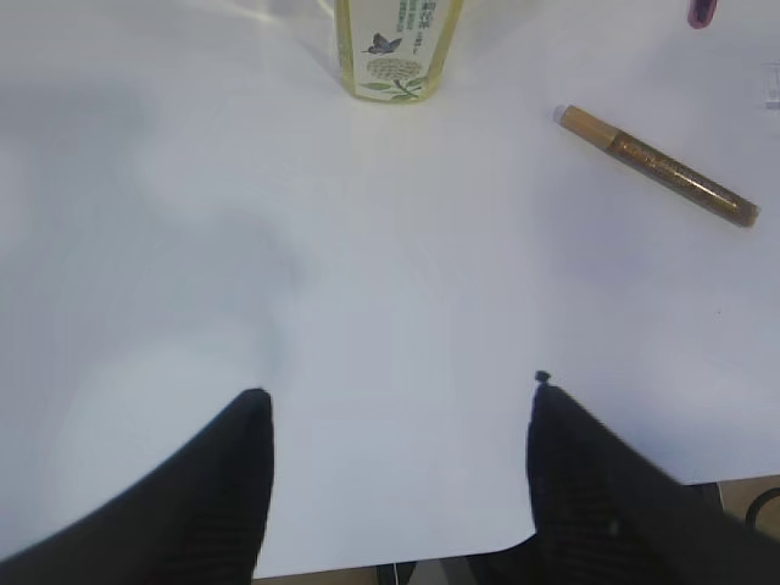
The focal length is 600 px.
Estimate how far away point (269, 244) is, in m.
0.350
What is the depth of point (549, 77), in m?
0.371
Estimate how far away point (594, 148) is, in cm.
36.8
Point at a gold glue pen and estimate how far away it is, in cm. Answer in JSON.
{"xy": [658, 163], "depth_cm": 35.7}
